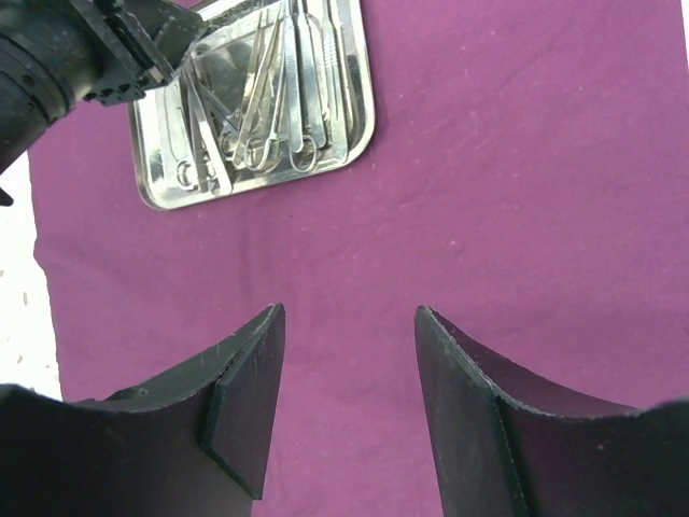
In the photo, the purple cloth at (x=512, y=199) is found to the right of the gripper.
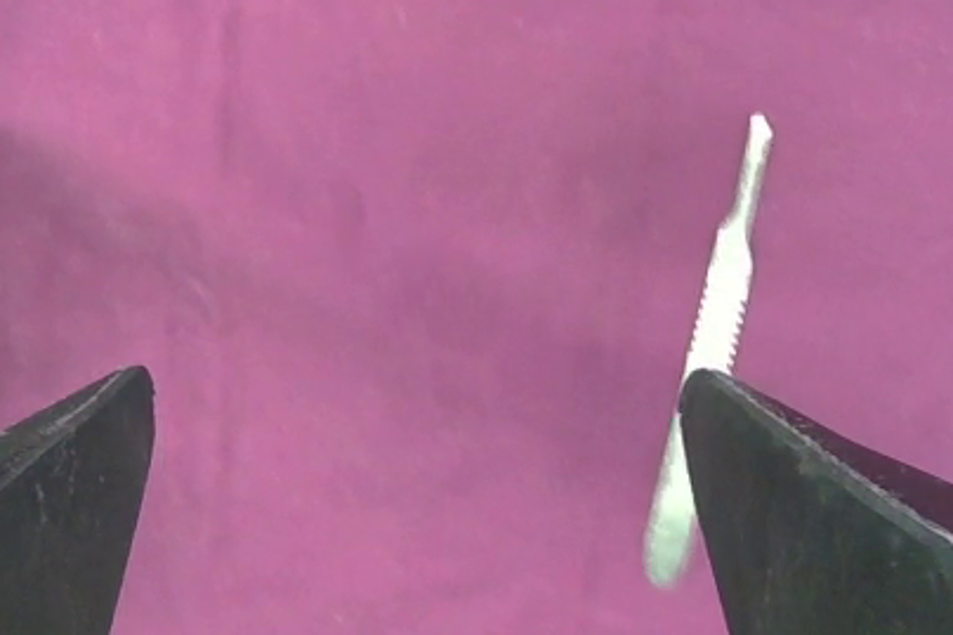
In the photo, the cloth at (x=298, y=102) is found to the left of the gripper.
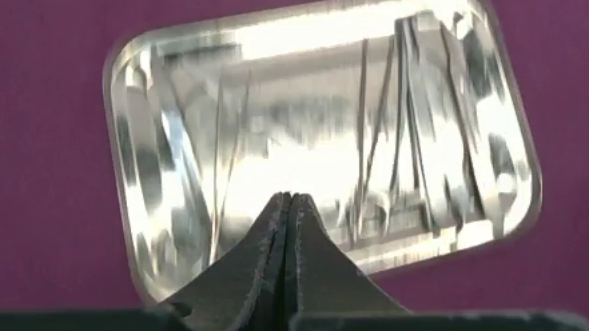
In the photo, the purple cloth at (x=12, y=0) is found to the left of the gripper.
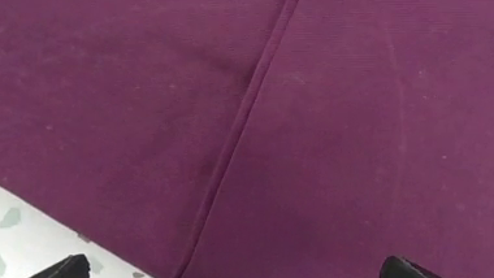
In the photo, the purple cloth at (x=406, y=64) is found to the right of the gripper.
